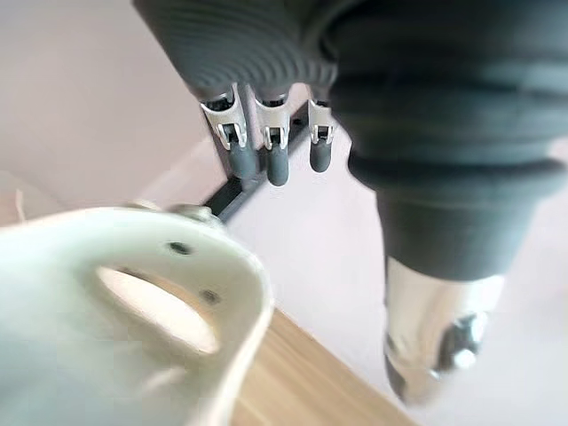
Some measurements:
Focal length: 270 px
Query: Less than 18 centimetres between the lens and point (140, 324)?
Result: yes
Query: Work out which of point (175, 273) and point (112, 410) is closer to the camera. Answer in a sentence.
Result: Point (112, 410) is closest.
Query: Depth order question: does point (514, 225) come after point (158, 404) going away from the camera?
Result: no
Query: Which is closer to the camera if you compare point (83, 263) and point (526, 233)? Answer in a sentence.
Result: I'd say point (83, 263).
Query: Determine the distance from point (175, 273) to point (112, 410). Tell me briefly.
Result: Somewhere around 4.6 centimetres.
